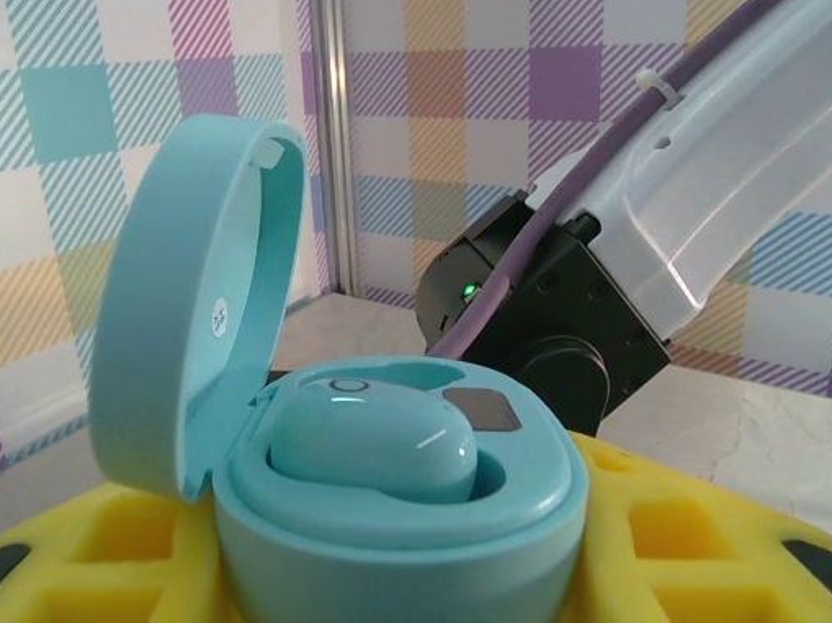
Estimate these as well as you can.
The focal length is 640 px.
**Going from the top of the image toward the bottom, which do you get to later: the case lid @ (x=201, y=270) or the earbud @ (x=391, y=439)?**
the earbud

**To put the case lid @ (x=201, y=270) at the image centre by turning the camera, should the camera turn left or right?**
left

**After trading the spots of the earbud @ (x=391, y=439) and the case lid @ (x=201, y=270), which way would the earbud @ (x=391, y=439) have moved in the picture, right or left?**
left

